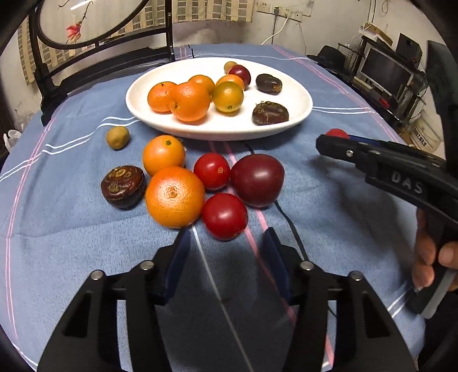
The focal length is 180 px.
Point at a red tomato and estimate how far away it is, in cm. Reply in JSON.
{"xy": [225, 215], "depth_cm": 10.9}
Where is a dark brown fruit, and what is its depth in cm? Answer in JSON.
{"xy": [123, 186], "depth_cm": 12.0}
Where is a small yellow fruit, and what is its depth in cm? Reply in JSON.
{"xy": [118, 136], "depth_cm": 15.8}
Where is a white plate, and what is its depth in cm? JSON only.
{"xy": [301, 98], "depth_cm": 21.3}
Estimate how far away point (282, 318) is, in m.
0.09
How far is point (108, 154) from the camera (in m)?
0.16
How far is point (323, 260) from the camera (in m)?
0.11
